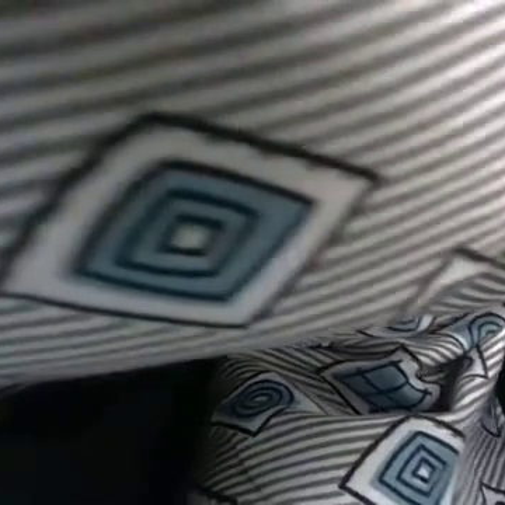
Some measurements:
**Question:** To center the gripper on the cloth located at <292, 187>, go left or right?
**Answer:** Left.

